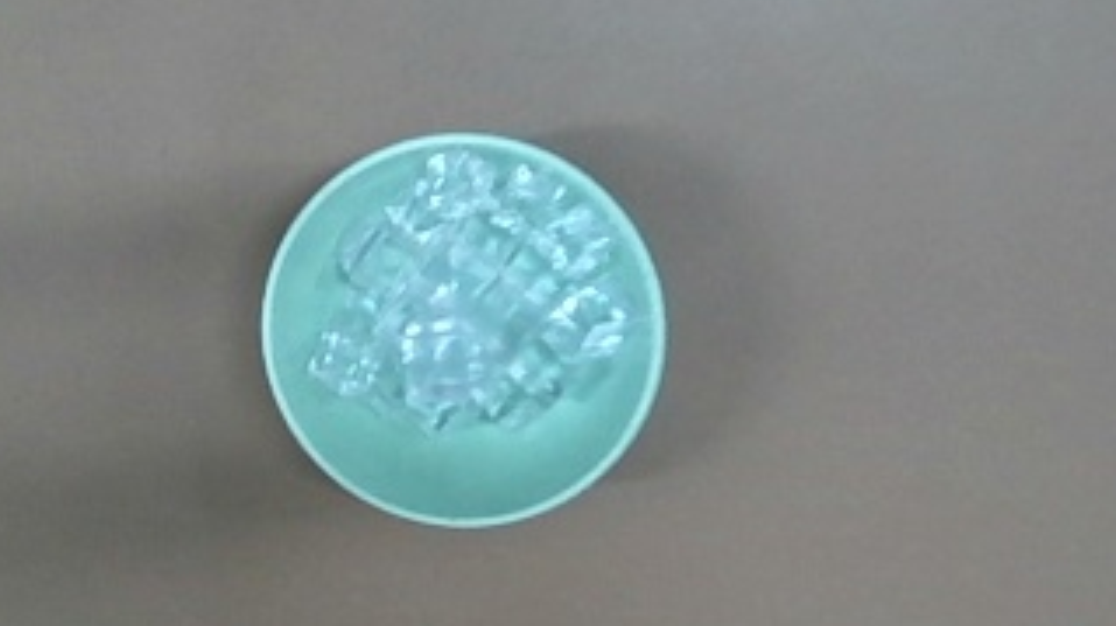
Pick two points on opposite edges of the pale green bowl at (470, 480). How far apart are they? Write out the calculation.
True span ≈ 13.5 cm
Opposite edges: (264, 330), (662, 330)
Span in the image = 662 - 264 = 398 px
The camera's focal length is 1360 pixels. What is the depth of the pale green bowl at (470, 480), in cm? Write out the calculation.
Distance = focal length × true span / span in the image = 1360 × 13.5 / 398 = 46.1 cm
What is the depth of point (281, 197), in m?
0.497
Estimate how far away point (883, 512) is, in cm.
52.0
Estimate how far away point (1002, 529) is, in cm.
52.1
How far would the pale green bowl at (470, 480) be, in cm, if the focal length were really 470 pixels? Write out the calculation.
Distance = focal length × true span / span in the image = 470 × 13.5 / 398 = 15.9 cm
